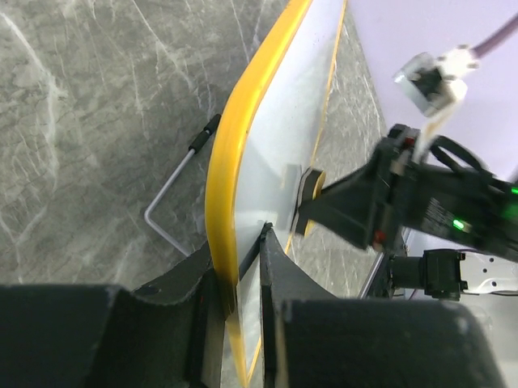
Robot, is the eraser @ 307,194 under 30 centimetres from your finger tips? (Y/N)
Y
